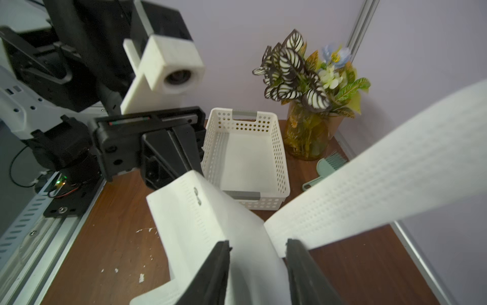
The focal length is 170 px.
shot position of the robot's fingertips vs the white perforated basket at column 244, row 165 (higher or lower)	lower
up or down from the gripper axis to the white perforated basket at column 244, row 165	down
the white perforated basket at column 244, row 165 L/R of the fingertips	left
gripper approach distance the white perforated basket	38.7 cm
